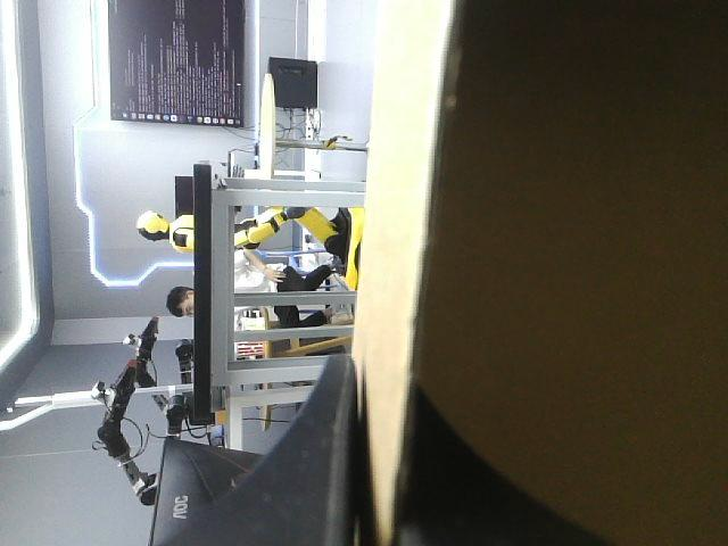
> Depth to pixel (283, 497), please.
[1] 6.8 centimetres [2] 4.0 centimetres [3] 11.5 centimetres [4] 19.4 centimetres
1
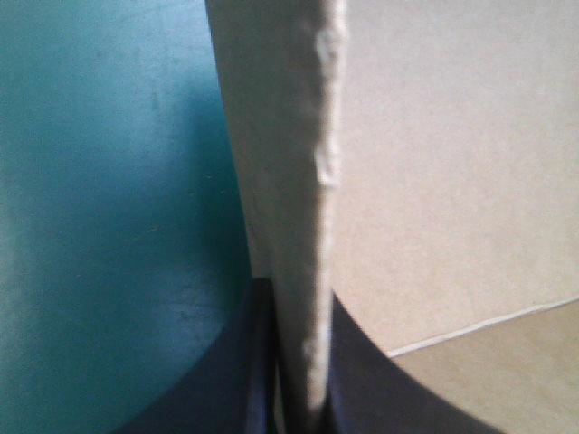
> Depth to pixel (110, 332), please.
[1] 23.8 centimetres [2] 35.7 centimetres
1
